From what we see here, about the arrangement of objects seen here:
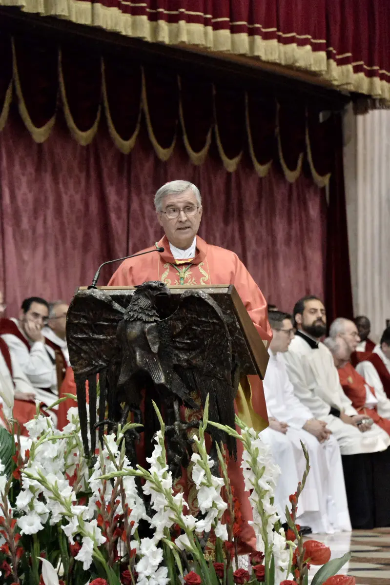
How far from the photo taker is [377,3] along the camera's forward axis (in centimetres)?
1997

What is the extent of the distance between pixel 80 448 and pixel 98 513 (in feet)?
2.50

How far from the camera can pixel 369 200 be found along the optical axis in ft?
75.0

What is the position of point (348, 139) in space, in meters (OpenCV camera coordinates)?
(1.89, -1.88, 23.03)

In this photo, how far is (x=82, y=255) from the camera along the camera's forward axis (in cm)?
1867

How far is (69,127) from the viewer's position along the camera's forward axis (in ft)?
59.9

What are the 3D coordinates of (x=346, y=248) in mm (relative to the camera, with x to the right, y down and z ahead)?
(1865, -537, 22984)

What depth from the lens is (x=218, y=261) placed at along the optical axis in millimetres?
7602

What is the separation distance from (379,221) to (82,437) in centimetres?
1680

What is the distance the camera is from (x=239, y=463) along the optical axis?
7.01 m

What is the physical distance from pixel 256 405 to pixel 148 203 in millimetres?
12748

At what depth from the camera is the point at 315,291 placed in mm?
23141

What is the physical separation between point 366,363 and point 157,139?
3.24 metres

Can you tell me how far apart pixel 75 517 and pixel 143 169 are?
14516 mm

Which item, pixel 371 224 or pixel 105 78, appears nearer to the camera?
pixel 105 78

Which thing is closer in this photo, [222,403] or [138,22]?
[222,403]

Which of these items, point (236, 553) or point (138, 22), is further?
point (138, 22)

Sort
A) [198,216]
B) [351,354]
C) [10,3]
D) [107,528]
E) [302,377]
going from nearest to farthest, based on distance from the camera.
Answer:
[107,528] < [198,216] < [10,3] < [302,377] < [351,354]

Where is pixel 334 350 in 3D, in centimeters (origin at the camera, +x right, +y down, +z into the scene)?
(132, 55, 1781)

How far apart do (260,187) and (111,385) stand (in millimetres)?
15999

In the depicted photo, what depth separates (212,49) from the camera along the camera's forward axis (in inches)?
653

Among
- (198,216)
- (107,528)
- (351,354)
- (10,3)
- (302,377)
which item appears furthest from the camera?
(351,354)

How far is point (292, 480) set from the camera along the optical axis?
48.0 feet
